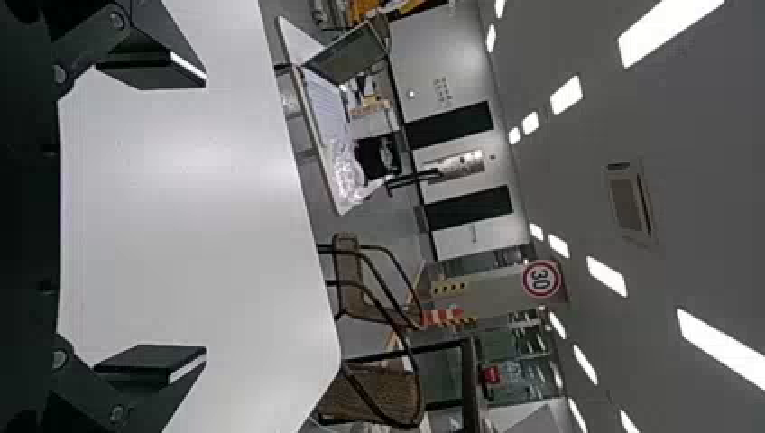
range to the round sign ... 4.67 metres
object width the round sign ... 0.42 metres
